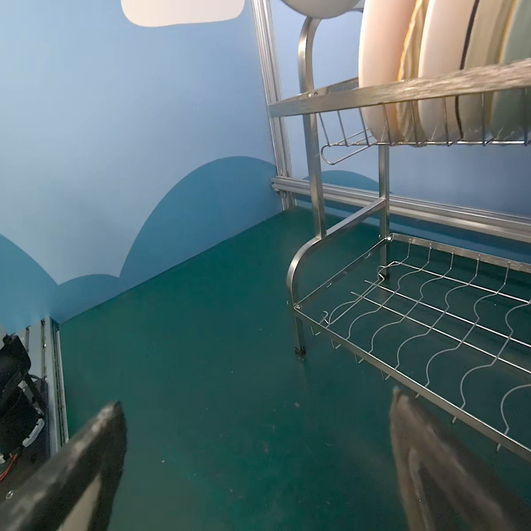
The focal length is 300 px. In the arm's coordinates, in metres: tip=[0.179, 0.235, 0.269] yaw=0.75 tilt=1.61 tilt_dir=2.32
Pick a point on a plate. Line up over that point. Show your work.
Plate: pixel (387, 17)
Going straight down, the gripper lands: below the picture
Offset right in the picture ≈ 0.123 m
Offset up in the picture ≈ 0.190 m
Picture right, in the arm's axes = (cos(yaw), sin(yaw)) = (cos(0.75), sin(0.75)) = (0.732, 0.682)
Picture up, in the arm's axes = (-sin(yaw), cos(yaw)) = (-0.682, 0.732)
Move = offset right · picture right + offset up · picture up = 0.123 · (0.732, 0.682) + 0.190 · (-0.682, 0.732) = (-0.040, 0.223) m
Goal = tip + move = (0.179, 0.235) + (-0.040, 0.223) = (0.139, 0.458) m
Length of the move = √((-0.040)² + 0.223²) = 0.227 m
Already lined up (within 0.02 m)? 0.227 ≥ 0.02, so no
